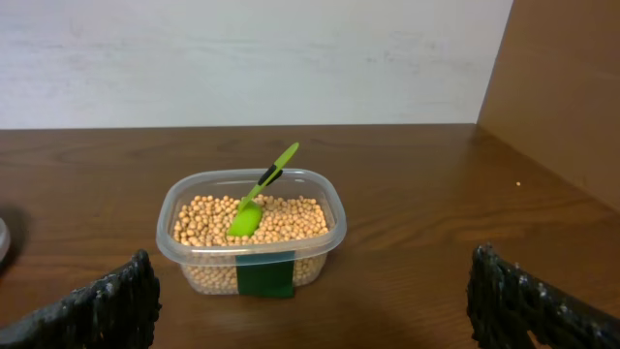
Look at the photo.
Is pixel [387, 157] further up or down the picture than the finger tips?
up

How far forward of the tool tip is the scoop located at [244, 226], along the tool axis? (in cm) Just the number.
17.8

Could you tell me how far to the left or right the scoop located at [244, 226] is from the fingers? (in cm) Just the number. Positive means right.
-6.0

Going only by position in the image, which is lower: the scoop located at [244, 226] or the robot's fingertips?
the robot's fingertips

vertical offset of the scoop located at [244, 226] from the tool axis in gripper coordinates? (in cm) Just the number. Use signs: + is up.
-9.9

